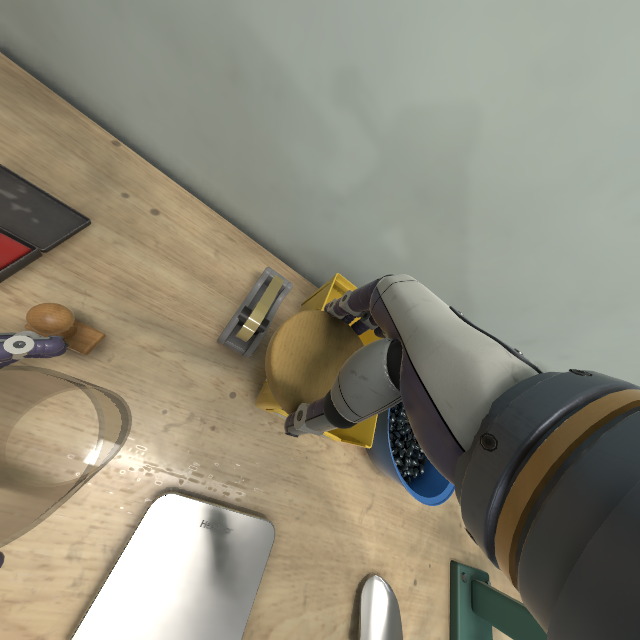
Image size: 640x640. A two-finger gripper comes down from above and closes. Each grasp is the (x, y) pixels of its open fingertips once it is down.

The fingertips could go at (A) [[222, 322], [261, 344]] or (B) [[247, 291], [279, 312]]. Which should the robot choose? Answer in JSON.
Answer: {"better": "B", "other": "off_balance"}

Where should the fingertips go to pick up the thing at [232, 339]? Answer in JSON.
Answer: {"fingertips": [[239, 295], [276, 319]]}

